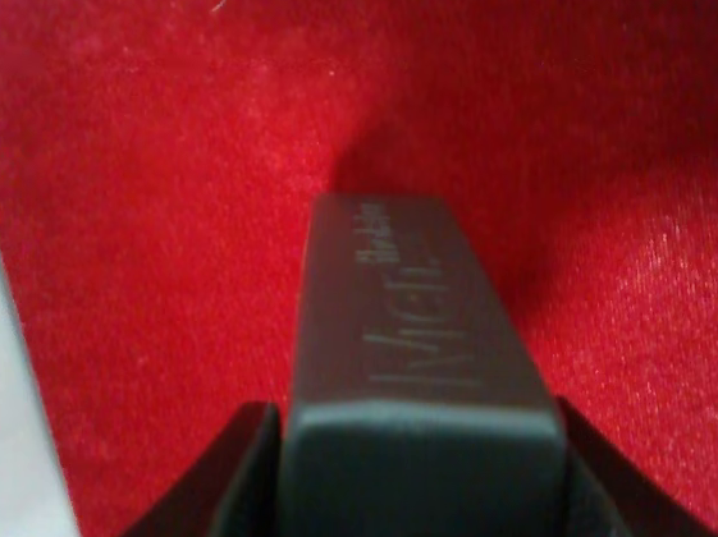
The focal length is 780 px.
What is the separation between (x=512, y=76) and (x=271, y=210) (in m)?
0.07

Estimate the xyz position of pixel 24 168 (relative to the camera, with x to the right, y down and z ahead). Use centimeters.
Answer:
(-9.7, -2.9, 22.9)

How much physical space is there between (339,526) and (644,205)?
4.51 inches

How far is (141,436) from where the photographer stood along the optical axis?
9.55 inches

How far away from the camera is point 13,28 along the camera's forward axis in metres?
0.22

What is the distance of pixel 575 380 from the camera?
192mm

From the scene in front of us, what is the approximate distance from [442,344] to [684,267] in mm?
92

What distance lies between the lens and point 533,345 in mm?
194

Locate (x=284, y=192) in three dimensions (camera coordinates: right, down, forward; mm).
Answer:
(-20, -20, 205)

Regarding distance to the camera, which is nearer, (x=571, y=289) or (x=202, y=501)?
(x=202, y=501)

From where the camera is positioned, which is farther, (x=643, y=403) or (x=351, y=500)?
(x=643, y=403)

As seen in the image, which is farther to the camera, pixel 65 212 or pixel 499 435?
pixel 65 212

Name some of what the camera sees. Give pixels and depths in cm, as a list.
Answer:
- pump bottle (411, 338): 11.1 cm

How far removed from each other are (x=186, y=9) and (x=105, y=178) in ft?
0.18

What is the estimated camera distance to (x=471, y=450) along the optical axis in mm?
94

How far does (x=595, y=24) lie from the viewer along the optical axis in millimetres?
169

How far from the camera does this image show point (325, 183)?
7.88 inches

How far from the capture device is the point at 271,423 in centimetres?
11.1
